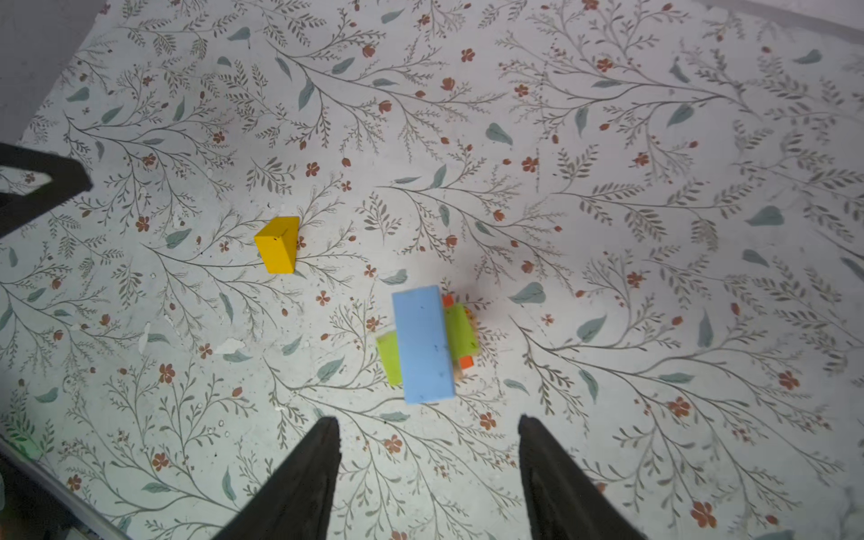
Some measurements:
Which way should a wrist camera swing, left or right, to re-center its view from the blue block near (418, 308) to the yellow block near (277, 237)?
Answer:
Left
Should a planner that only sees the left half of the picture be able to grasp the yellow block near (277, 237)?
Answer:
Yes
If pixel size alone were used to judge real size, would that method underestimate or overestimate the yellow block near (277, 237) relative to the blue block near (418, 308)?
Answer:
Underestimate
